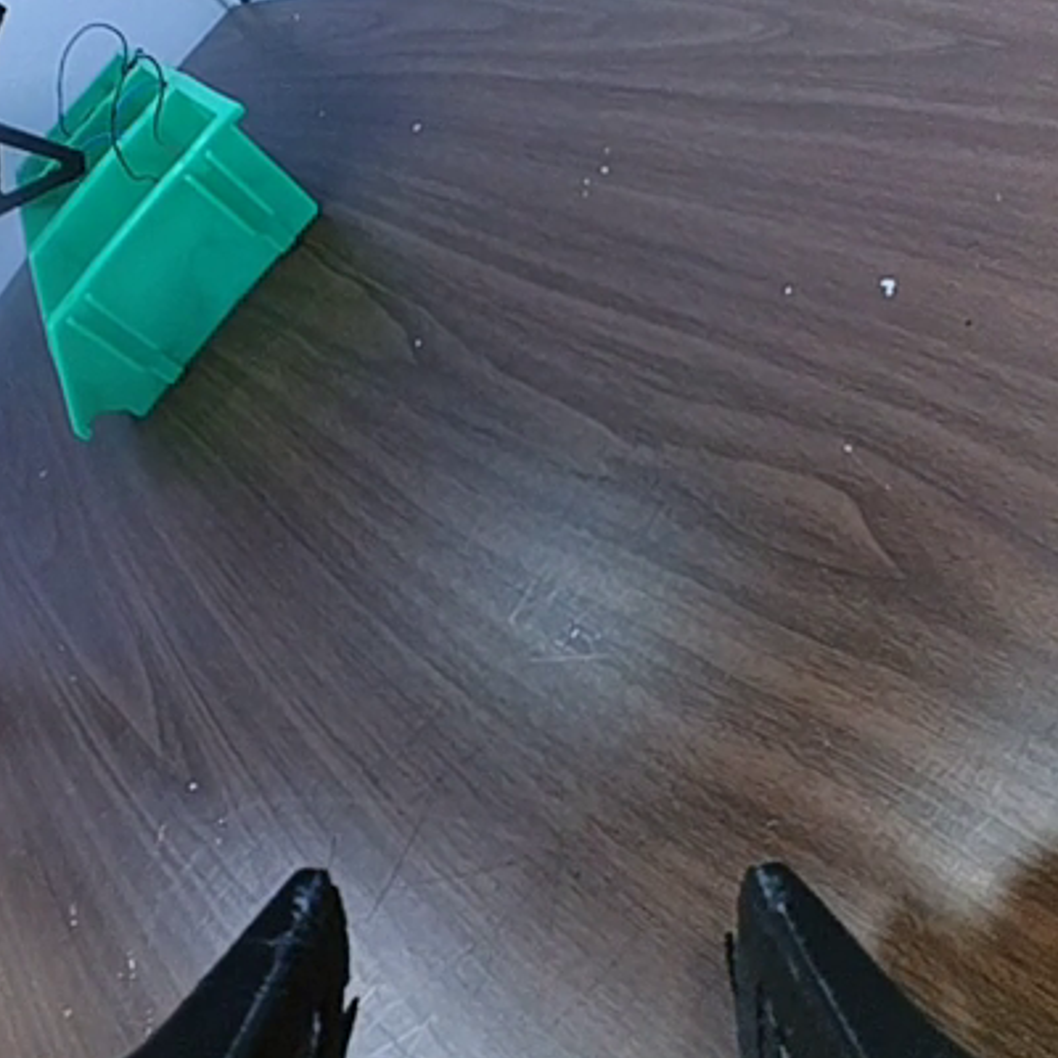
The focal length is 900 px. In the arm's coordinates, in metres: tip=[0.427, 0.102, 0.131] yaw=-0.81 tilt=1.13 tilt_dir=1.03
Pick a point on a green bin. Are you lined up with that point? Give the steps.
Green bin: at (175, 223)
Where the gripper would land if lowered straight down: (800, 948)
Gap right in the picture ≈ -0.224 m
Gap up in the picture ≈ 0.316 m
Picture right, in the arm's axes = (cos(yaw), sin(yaw)) = (cos(-0.81), sin(-0.81)) = (0.689, -0.724)
Picture up, in the arm's axes = (-sin(yaw), cos(yaw)) = (0.724, 0.689)
Move = gap right × picture right + gap up × picture up = -0.224 × (0.689, -0.724) + 0.316 × (0.724, 0.689) = (0.074, 0.380) m
Target = tip + move = (0.427, 0.102) + (0.074, 0.380) = (0.501, 0.482) m
Distance to move = √(0.074² + 0.380²) = 0.387 m
Lined up (within 0.02 m)? 0.387 ≥ 0.02, so no
